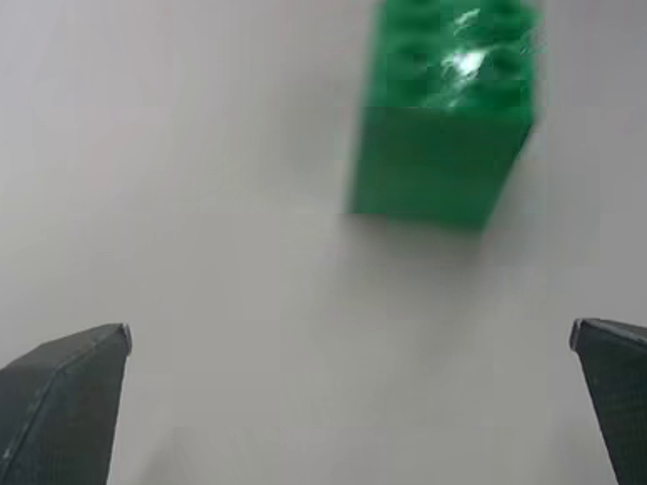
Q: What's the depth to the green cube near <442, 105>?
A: 0.125 meters.
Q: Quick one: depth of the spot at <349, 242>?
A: 0.152 meters.
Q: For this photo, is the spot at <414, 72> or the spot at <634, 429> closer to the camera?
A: The spot at <634, 429>.
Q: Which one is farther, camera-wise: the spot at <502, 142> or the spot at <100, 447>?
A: The spot at <502, 142>.
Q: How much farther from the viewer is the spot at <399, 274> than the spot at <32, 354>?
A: 0.071 meters.
